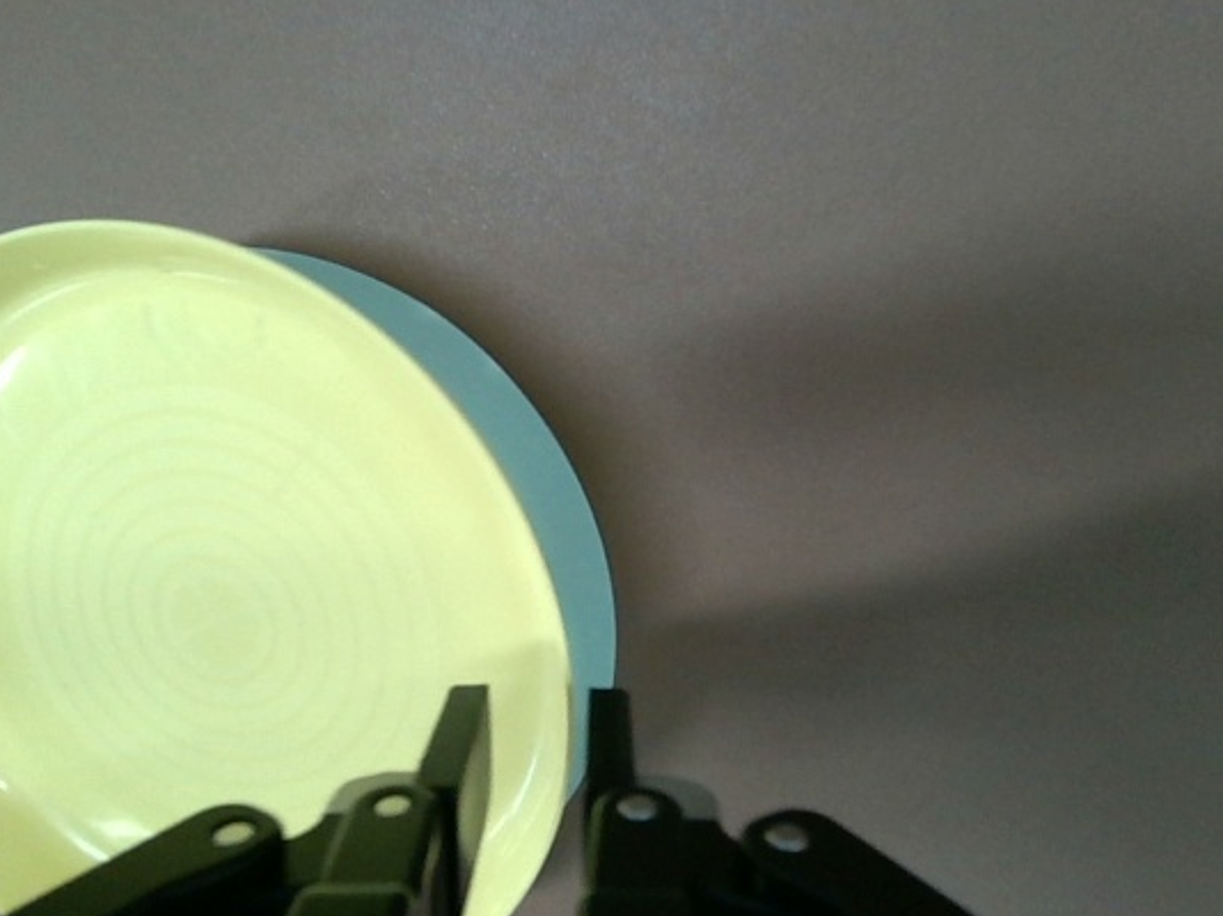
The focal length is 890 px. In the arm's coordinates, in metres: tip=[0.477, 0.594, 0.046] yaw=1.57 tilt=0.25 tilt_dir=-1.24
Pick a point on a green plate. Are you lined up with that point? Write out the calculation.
Green plate: at (550, 534)
Where the gripper would land: (595, 646)
Gap right in the image ≈ -0.010 m
Gap up in the image ≈ 0.027 m
Image right, in the arm's axes = (cos(yaw), sin(yaw)) = (cos(1.57), sin(1.57)) = (0.001, 1.000)
Image up, in the arm's axes = (-sin(yaw), cos(yaw)) = (-1.000, 0.001)
Move = gap right × image right + gap up × image up = -0.010 × (0.001, 1.000) + 0.027 × (-1.000, 0.001) = (-0.027, -0.010) m
Target = tip + move = (0.477, 0.594) + (-0.027, -0.010) = (0.450, 0.584) m
Distance to move = √((-0.027)² + (-0.010)²) = 0.029 m
Lined up (within 0.02 m)? 0.029 ≥ 0.02, so no
